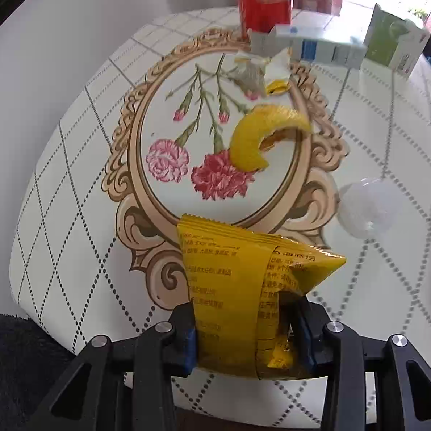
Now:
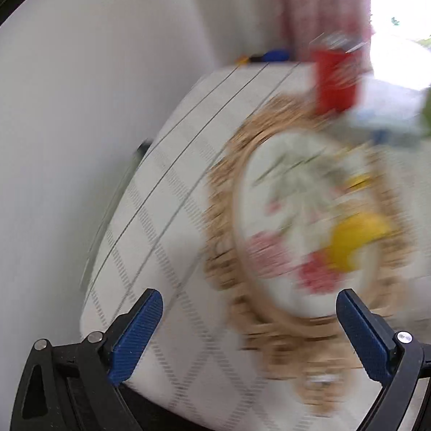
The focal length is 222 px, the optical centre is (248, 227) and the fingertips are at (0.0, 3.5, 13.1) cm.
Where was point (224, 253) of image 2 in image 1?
[120, 166]
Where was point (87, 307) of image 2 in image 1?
[13, 250]
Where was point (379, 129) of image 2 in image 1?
[309, 41]
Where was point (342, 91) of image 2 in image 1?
[269, 7]
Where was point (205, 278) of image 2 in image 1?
[101, 194]
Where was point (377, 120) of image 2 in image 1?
[308, 35]
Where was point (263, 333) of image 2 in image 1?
[149, 249]
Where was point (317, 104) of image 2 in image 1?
[244, 25]
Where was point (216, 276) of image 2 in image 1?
[111, 190]
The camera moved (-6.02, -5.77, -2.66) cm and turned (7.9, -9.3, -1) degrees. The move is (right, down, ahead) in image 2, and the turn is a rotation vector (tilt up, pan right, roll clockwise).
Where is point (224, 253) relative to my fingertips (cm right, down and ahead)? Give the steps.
Match in image 1: (120, 166)
Lens distortion: too large to triangulate
Estimated depth ≈ 22.2 cm
Right of the camera = (x - centre x) · depth / focal length = (224 - 248) · 22.2 / 222 = -2.4 cm
Down from the camera = (y - centre y) · depth / focal length = (253 - 227) · 22.2 / 222 = 2.6 cm
Offset = (right, down, depth) - fingertips = (-2.4, 2.6, 22.2) - (0.0, 3.5, 13.1) = (-2.4, -0.9, 9.1) cm
Between the fingers? no
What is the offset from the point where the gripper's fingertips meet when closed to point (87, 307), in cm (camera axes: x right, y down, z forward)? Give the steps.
Match in image 1: (13, 250)
Lens distortion: too large to triangulate
Estimated depth ≈ 22.1 cm
Right of the camera ≈ -21.2 cm
Down from the camera ≈ 10.6 cm
Offset = (right, down, depth) - fingertips = (-21.2, 10.6, 22.1) - (0.0, 3.5, 13.1) = (-21.2, 7.1, 9.0) cm
Between the fingers? no
